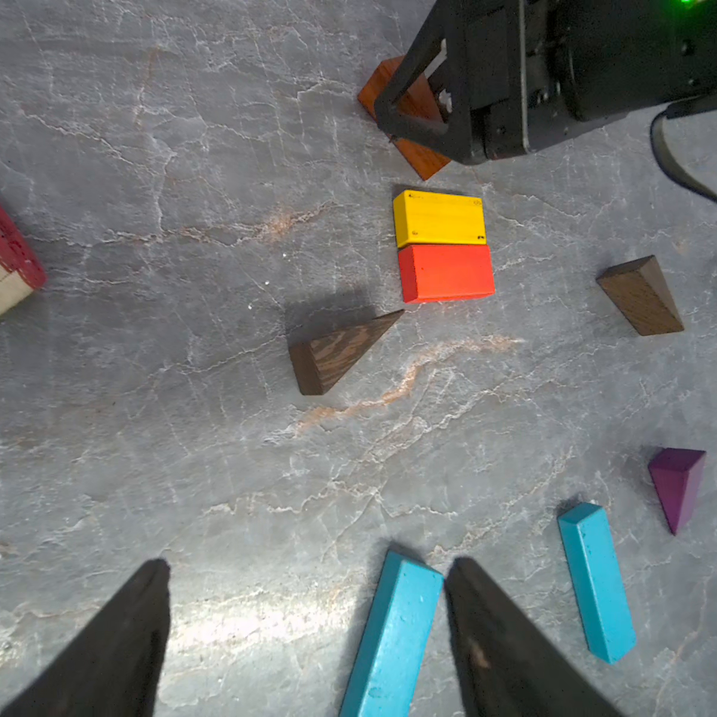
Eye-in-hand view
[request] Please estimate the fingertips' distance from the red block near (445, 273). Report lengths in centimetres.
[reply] That's about 19.4 cm.
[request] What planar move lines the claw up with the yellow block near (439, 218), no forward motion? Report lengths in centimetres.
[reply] Move the gripper 8.4 cm to the right and 4.6 cm up.
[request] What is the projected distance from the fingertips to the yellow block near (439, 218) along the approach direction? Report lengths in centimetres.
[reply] It's 18.9 cm.
